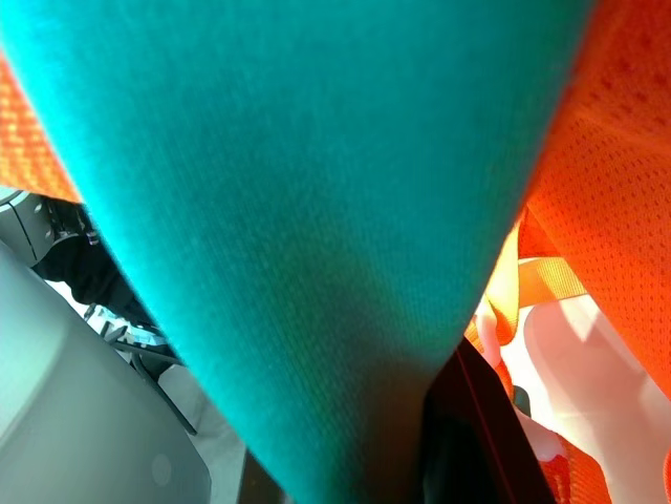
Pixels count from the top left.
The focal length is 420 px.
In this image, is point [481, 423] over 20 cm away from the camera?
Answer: no
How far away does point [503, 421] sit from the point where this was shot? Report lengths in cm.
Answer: 6.3 cm
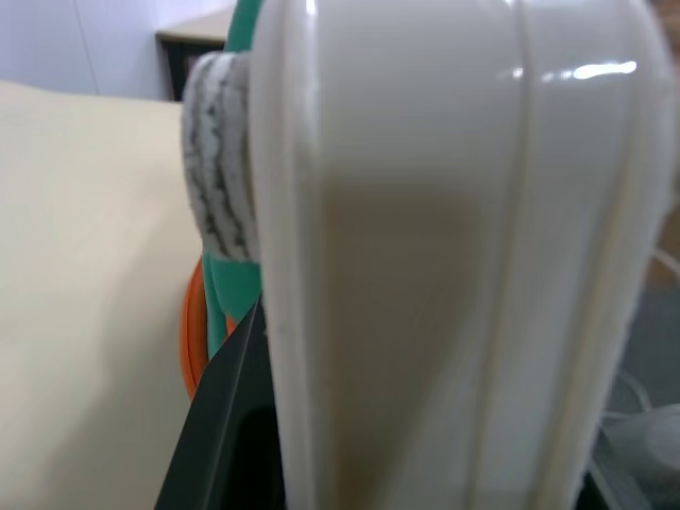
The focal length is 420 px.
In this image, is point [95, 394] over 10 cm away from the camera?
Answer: yes
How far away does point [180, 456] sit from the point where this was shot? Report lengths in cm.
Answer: 5.9 cm
